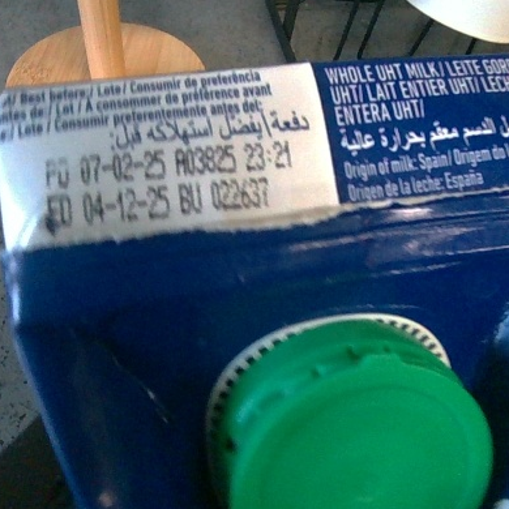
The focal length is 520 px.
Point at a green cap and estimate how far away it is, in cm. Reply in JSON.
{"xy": [346, 419], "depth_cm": 5.9}
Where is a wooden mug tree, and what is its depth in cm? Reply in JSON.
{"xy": [99, 48], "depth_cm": 30.1}
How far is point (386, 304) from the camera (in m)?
0.064
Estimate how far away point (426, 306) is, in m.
0.065
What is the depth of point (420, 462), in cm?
6.2
